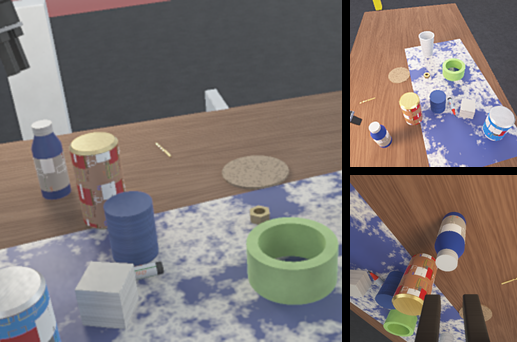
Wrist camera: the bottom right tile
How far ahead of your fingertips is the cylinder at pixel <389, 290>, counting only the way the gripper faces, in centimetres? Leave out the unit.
18.3

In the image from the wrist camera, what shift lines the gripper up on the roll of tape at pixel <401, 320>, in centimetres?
left: 15.7, down: 29.9

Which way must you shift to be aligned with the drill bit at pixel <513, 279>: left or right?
right

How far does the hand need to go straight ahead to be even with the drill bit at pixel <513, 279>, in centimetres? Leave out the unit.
21.0

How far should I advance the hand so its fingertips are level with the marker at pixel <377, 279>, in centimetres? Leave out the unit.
24.3

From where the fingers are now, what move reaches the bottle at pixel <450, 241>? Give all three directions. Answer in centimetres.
left: 0.1, up: 1.9, forward: 10.1

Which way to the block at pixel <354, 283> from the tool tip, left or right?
left

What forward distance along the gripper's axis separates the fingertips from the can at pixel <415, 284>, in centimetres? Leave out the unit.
12.6

